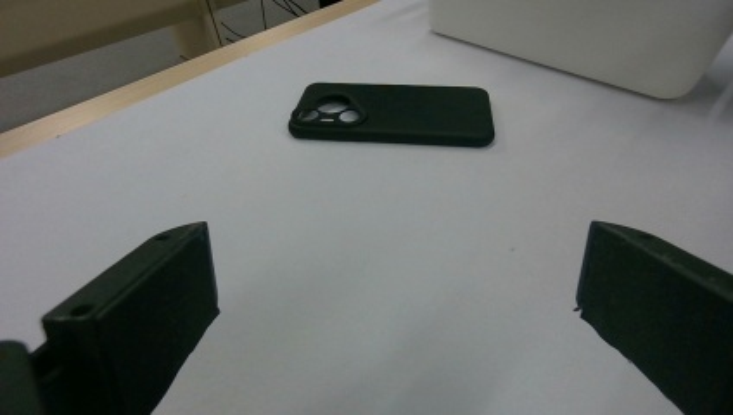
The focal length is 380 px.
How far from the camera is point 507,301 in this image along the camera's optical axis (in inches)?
7.88

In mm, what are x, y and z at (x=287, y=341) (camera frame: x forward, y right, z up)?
(189, -40, -67)

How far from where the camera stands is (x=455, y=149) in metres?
0.292

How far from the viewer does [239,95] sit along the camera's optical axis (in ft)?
1.188

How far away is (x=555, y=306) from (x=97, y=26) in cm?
168.6

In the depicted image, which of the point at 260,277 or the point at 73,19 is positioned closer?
the point at 260,277

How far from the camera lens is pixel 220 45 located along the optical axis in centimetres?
163.4

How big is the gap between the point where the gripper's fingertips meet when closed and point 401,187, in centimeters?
15.3

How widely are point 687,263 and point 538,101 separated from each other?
1.012 ft

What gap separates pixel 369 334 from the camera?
190mm

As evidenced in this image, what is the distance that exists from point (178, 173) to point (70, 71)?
2127 mm

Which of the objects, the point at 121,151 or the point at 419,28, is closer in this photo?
the point at 121,151

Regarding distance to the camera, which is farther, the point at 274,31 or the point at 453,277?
the point at 274,31

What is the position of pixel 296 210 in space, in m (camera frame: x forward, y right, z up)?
(0.253, -0.047, -0.001)

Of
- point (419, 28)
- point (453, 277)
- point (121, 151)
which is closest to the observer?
point (453, 277)

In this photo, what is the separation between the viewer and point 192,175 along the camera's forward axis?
0.281 meters

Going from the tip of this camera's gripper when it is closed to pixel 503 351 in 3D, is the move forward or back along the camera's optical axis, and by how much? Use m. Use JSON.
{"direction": "forward", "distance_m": 0.068}

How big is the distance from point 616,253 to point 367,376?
0.441 ft

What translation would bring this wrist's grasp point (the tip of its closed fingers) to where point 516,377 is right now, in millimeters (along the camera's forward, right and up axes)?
(60, 60, -72)

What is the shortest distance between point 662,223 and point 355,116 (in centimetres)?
22.8

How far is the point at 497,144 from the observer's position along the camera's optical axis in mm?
294

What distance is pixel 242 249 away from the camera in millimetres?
231

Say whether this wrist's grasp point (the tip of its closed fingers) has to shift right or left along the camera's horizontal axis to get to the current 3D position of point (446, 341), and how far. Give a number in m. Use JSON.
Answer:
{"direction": "right", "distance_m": 0.030}

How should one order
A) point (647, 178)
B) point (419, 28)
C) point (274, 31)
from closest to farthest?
point (647, 178) → point (419, 28) → point (274, 31)

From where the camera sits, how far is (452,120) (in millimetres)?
302

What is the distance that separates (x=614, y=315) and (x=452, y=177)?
203 mm

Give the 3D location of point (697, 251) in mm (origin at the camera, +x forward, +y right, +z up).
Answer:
(217, 193, -25)
